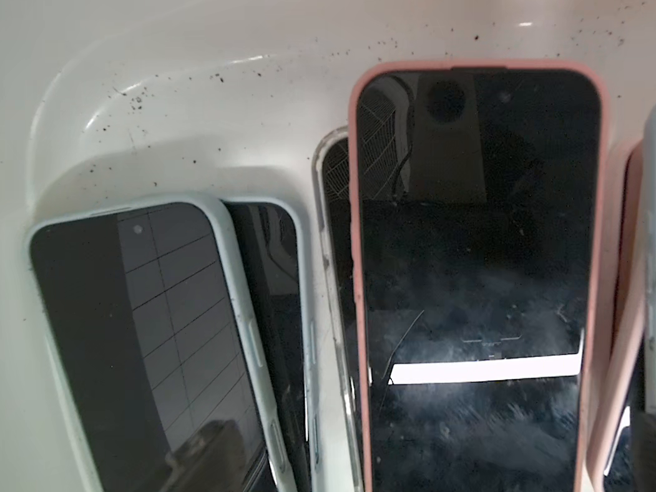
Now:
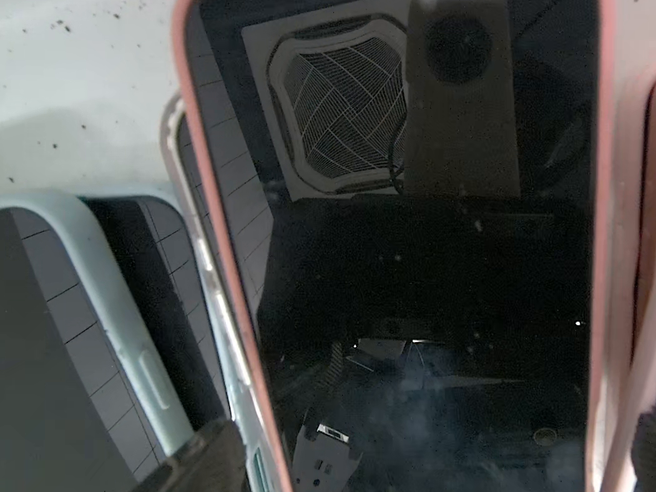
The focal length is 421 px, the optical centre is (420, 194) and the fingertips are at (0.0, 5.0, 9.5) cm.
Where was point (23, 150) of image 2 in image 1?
[169, 163]
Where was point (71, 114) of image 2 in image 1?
[212, 139]
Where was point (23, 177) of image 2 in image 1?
[165, 182]
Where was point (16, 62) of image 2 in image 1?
[178, 99]
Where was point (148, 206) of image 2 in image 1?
[261, 211]
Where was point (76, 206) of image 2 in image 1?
[220, 206]
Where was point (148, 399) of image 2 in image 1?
[251, 357]
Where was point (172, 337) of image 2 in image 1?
[264, 311]
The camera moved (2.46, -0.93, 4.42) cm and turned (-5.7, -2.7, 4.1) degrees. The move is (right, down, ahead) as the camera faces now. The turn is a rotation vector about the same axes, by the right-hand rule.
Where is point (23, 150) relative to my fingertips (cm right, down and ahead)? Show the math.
In image 1: (169, 163)
Lens distortion: small
Corrected for the turn = (169, 163) rotated by (5.7, 2.7, -4.1) degrees = (190, 139)
Disparity in x = 190 - 23 = 167 px
Pixels from centre = 190 - 420 = -230 px
Depth = (focal length · move right - pixels from centre · move ahead) / disparity = (421 · 2.46 - (-230) · 4.42) / 167 = (1035.66 - (-1016.6)) / 167 = 2052.26 / 167 = 12.3 cm
Right of the camera = (x - centre x) · depth / focal length = (23 - 420) · 12.3 / 421 = -11.6 cm
Down from the camera = (y - centre y) · depth / focal length = (150 - 194) · 12.3 / 421 = -1.3 cm
From the fingertips = (right, down, depth) - fingertips = (-11.6, -1.3, 12.3) - (0.0, 5.0, 9.5) = (-11.6, -6.3, 2.8) cm
Between the fingers? no
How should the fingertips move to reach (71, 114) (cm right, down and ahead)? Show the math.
In image 1: (212, 139)
Lens distortion: small
Corrected for the turn = (212, 139) rotated by (5.7, 2.7, -4.1) degrees = (228, 112)
Disparity in x = 228 - 71 = 157 px
Pixels from centre = 228 - 420 = -192 px
Depth = (focal length · move right - pixels from centre · move ahead) / disparity = (421 · 2.46 - (-192) · 4.42) / 157 = (1035.66 - (-848.64)) / 157 = 1884.3 / 157 = 12.0 cm
Right of the camera ≈ -10.0 cm
Down from the camera ≈ -2.1 cm
From the fingertips = (right, down, depth) - fingertips = (-10.0, -2.1, 12.0) - (0.0, 5.0, 9.5) = (-10.0, -7.1, 2.5) cm
Between the fingers? no
